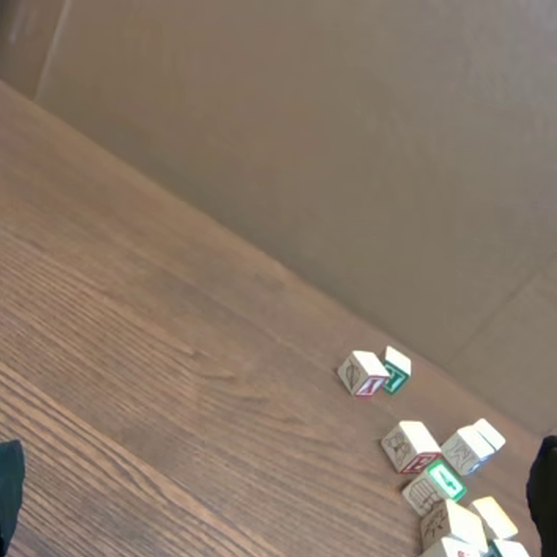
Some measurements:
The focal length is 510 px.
Input: The white picture cube @ <452, 521> sideways from the fingers: how far? A rough figure will do.
Output: Right 134 mm.
Input: What is the projected distance from the fingertips to the white picture cube @ <452, 521> along the approach direction? A rough figure will do.
Output: 170 mm.
Input: Gripper-frame vertical error to the white picture cube @ <452, 521>? A rough figure will do.
Output: Down 226 mm.
